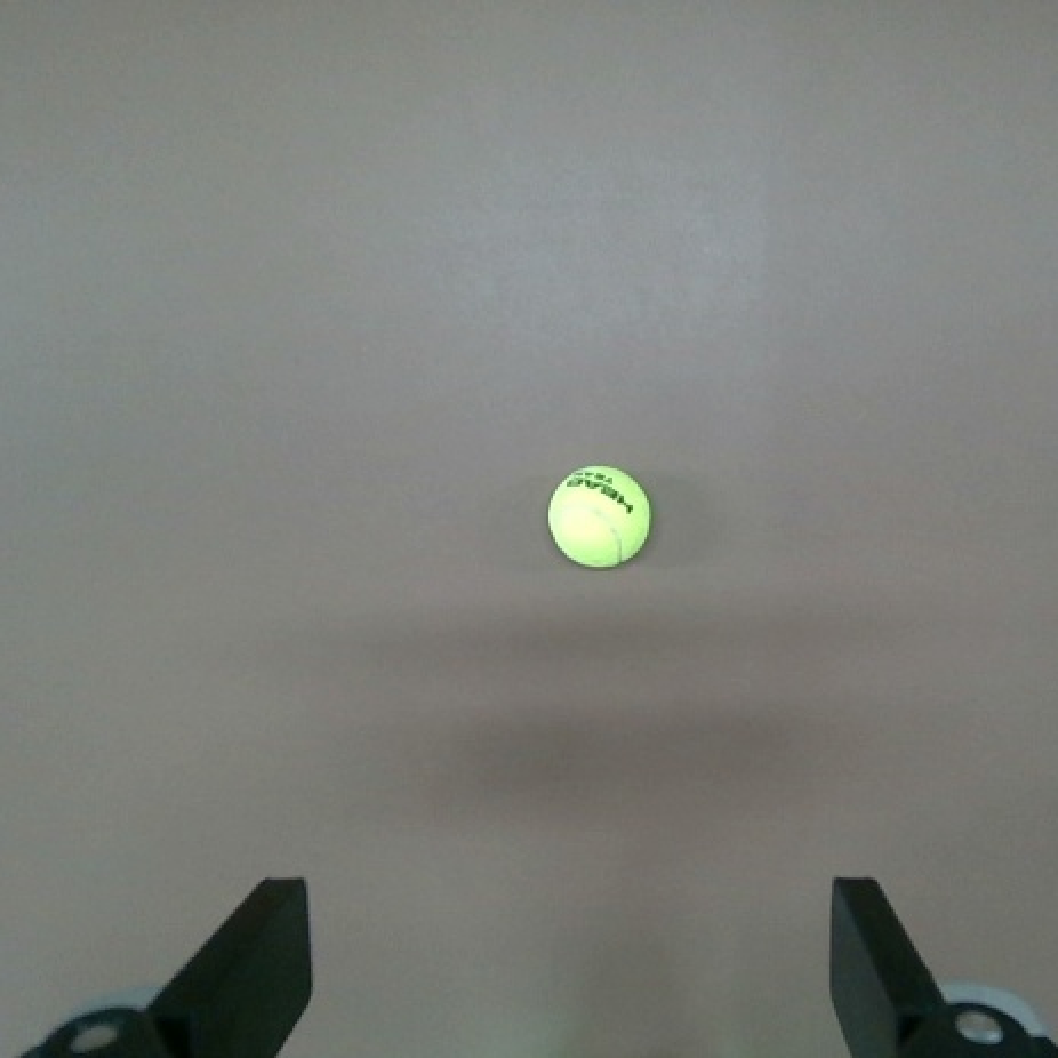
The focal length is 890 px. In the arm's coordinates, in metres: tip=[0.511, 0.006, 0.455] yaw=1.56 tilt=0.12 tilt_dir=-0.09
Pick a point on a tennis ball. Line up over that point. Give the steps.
Tennis ball: at (599, 503)
Spot straight below the gripper: (618, 526)
Error right in the image ≈ -0.012 m
Error up in the image ≈ 0.015 m
Image right, in the arm's axes = (cos(yaw), sin(yaw)) = (cos(1.56), sin(1.56)) = (0.011, 1.000)
Image up, in the arm's axes = (-sin(yaw), cos(yaw)) = (-1.000, 0.011)
Move = error right · image right + error up · image up = -0.012 · (0.011, 1.000) + 0.015 · (-1.000, 0.011) = (-0.015, -0.012) m
Goal = tip + move = (0.511, 0.006) + (-0.015, -0.012) = (0.496, -0.006) m
Distance to move = √((-0.015)² + (-0.012)²) = 0.019 m
Lined up already (within 0.02 m)? 0.019 < 0.02, so yes
